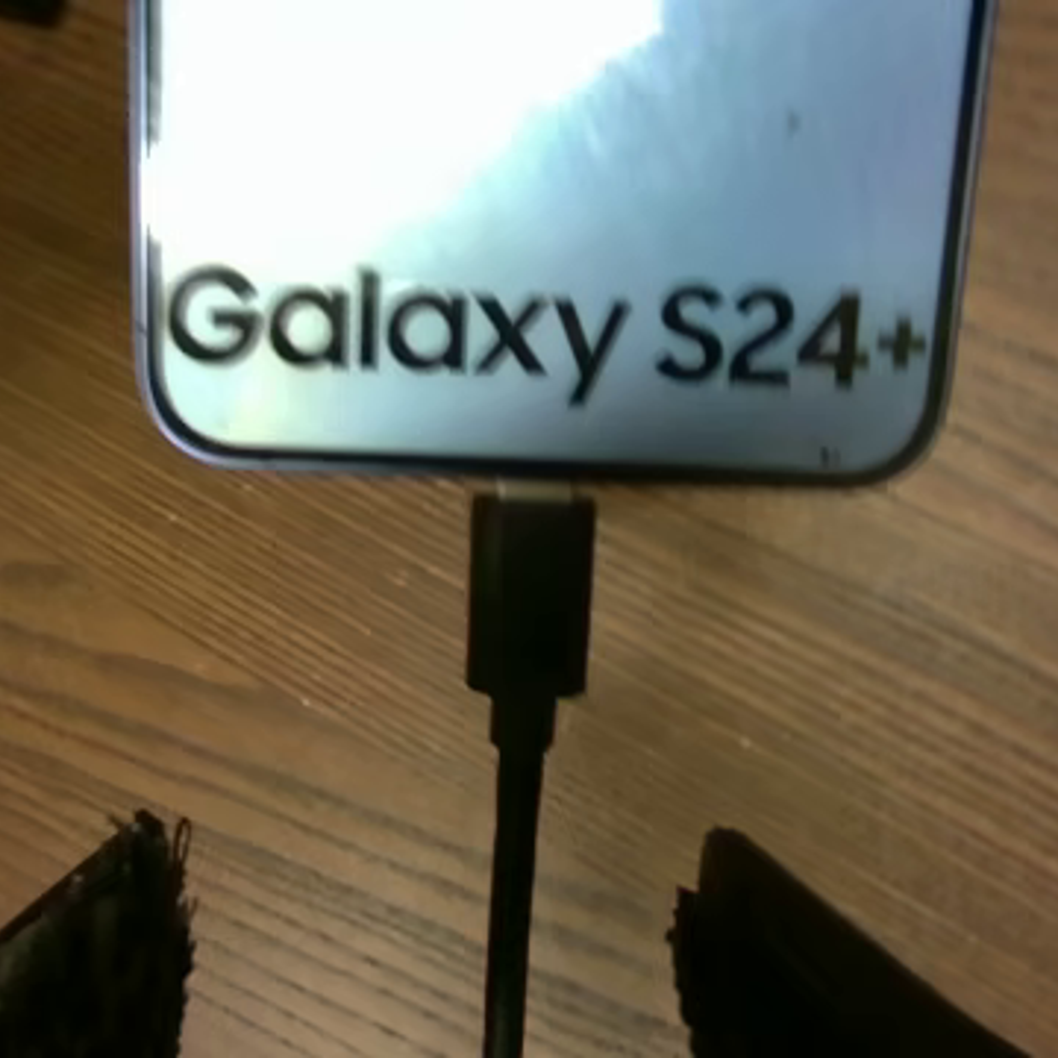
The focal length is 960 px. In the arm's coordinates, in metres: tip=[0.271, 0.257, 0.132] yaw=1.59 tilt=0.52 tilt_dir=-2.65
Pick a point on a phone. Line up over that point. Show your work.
Phone: at (553, 233)
Going straight down, the gripper lands at: (602, 684)
Gap right in the image ≈ 0.011 m (as if seen from straight overhead; perspective puts the point's pixel left of the landing spot)
Gap up in the image ≈ 0.060 m
Image right, in the arm's axes = (cos(yaw), sin(yaw)) = (cos(1.59), sin(1.59)) = (-0.019, 1.000)
Image up, in the arm's axes = (-sin(yaw), cos(yaw)) = (-1.000, -0.019)
Move = gap right × image right + gap up × image up = 0.011 × (-0.019, 1.000) + 0.060 × (-1.000, -0.019) = (-0.060, 0.010) m
Goal = tip + move = (0.271, 0.257) + (-0.060, 0.010) = (0.211, 0.267) m
Length of the move = √((-0.060)² + 0.010²) = 0.061 m
Lined up to begin with (within 0.02 m)? 0.061 ≥ 0.02, so no
